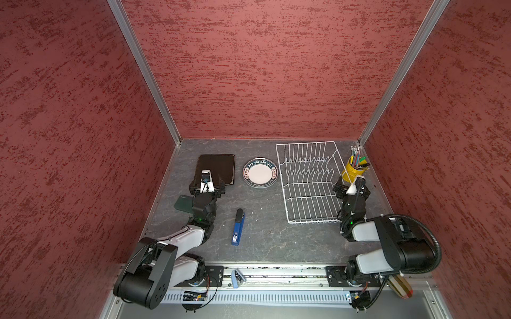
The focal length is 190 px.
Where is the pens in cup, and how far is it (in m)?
(358, 162), 1.005 m
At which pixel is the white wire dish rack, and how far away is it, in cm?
(310, 181), 102.0 cm
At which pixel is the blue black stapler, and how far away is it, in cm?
(240, 215), 87.1 cm
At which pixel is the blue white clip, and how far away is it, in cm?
(236, 278), 72.7 cm
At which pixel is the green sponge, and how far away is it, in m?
(191, 204), 0.635 m
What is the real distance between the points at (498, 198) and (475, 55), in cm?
45.1
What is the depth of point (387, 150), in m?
1.046
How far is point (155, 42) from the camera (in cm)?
84.2
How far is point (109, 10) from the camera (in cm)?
72.5
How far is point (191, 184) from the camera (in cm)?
77.1
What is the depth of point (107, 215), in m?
0.700
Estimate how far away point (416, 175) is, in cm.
85.1
